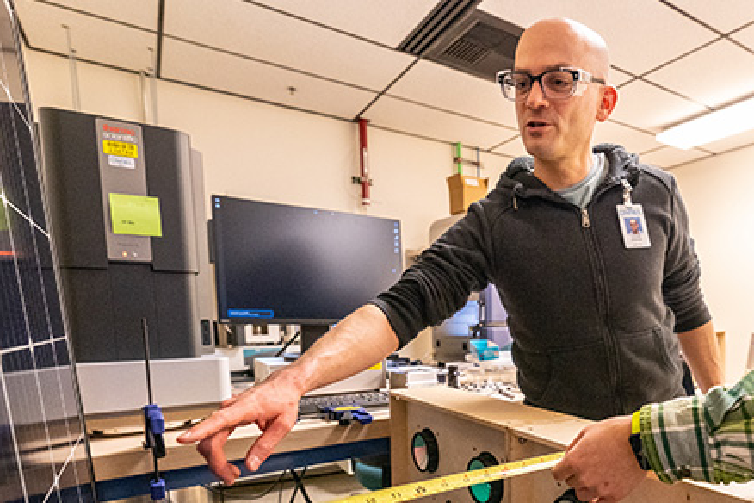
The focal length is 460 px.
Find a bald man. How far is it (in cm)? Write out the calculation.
Location: (536, 267)
Edge pixels: (221, 474), (670, 180)
Span in the image = √((670 - 221)² + (474 - 180)²) = 537 px
Real span ≈ 96.3 cm
Distance from the camera = focal length · real span / span in the image = 460 · 96.3 / 537 = 82.5 cm
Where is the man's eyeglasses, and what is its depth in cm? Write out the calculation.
Location: (546, 81)
Edge pixels: (500, 85), (605, 81)
Span in the image = √((605 - 500)² + (85 - 81)²) = 105 px
Real span ≈ 19.0 cm
Distance from the camera = focal length · real span / span in the image = 460 · 19.0 / 105 = 83.2 cm
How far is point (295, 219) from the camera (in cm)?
106.9
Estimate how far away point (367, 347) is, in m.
0.695
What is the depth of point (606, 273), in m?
0.805
